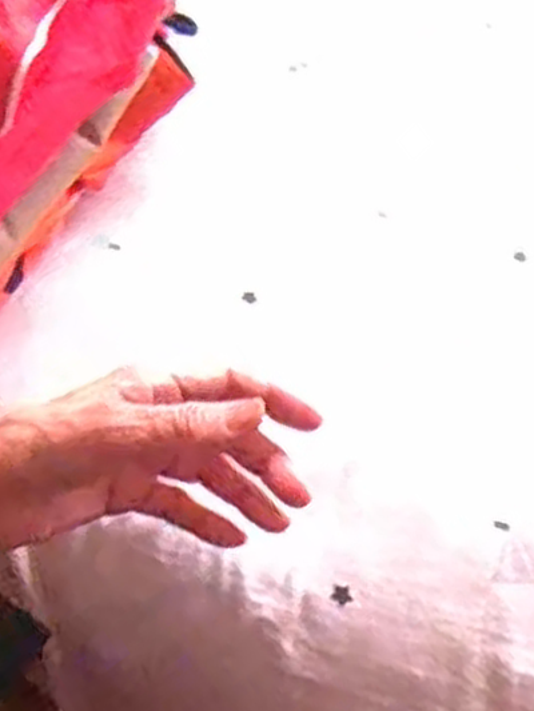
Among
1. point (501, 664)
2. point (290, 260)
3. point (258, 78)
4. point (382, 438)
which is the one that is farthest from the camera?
point (258, 78)

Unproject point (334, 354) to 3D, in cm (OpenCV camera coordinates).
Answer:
(3.9, -0.1, 57.8)

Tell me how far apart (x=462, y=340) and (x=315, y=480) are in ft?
0.41

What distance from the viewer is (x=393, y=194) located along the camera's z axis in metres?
0.64

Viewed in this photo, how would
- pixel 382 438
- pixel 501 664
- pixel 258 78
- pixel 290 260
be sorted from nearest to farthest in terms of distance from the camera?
pixel 501 664 → pixel 382 438 → pixel 290 260 → pixel 258 78

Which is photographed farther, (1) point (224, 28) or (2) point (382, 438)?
(1) point (224, 28)

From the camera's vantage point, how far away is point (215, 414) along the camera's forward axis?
0.40m

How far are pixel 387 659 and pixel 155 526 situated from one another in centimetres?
13.1

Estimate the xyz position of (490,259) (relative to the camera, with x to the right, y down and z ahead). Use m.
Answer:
(0.139, -0.060, 0.613)

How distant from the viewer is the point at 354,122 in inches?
26.40

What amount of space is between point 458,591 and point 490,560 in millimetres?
24

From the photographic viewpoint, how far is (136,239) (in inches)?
24.03

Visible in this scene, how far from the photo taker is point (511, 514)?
0.52 m

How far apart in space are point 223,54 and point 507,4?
0.745ft

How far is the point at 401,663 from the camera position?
19.47 inches

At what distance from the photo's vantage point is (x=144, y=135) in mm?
631

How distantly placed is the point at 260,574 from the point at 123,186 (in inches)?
10.30

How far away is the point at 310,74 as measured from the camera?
2.260 feet

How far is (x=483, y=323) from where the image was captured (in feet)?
1.93

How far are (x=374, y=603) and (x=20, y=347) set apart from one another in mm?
238

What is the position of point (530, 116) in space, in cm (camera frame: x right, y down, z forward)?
(18.3, -16.6, 67.6)

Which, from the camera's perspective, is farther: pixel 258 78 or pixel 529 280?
pixel 258 78

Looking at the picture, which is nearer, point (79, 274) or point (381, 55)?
point (79, 274)
